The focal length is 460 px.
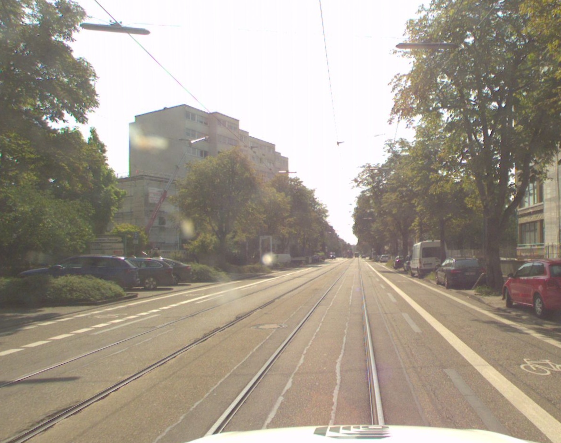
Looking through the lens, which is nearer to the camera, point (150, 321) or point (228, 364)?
point (228, 364)

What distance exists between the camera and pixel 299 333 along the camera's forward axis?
29.4 ft

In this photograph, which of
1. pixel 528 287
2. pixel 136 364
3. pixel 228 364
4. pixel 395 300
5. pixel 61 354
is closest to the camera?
pixel 228 364

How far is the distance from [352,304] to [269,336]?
5.89 metres

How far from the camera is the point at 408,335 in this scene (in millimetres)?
8030

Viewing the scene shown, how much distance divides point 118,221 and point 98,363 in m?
60.1

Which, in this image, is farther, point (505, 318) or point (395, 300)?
point (395, 300)

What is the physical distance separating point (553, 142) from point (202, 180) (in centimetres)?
2876

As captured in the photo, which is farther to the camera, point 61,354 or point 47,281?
point 47,281

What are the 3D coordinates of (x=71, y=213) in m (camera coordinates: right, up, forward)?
(-10.57, 0.31, 25.89)

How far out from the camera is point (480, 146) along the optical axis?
48.3 ft

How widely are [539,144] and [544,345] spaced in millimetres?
9593

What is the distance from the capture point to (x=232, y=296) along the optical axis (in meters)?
18.1

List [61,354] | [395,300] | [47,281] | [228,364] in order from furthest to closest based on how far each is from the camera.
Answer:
[47,281] > [395,300] > [61,354] > [228,364]

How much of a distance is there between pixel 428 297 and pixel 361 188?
3359cm

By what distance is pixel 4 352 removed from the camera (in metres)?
8.38

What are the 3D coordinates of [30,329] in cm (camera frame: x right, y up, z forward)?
(-554, -246, 1126)

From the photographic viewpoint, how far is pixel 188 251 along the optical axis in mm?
60765

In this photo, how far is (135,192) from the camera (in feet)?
199

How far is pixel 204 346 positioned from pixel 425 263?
24091mm

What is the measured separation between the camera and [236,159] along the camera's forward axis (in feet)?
131

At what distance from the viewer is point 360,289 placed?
19801 millimetres

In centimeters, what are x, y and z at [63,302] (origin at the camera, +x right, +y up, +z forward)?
(-672, -260, 1571)
